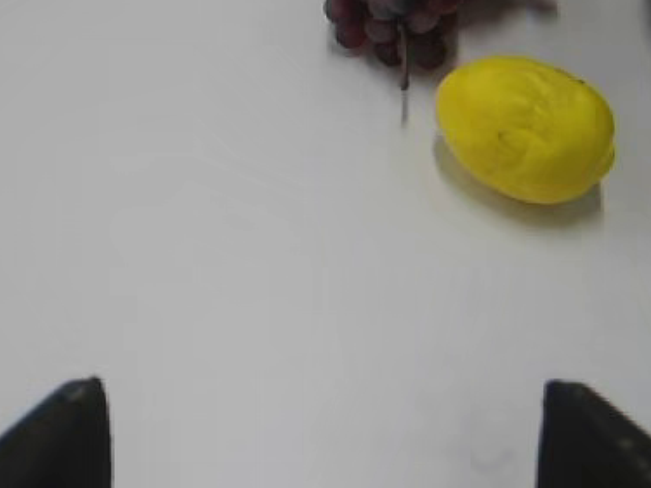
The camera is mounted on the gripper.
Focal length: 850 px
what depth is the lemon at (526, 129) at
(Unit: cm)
37.8cm.
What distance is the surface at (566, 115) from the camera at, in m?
0.374m.
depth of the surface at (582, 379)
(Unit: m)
0.383m.
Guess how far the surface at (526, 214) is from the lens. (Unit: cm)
42.8cm.
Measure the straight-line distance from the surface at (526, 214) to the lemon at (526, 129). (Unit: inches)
2.5in.
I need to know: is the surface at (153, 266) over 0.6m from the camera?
No.
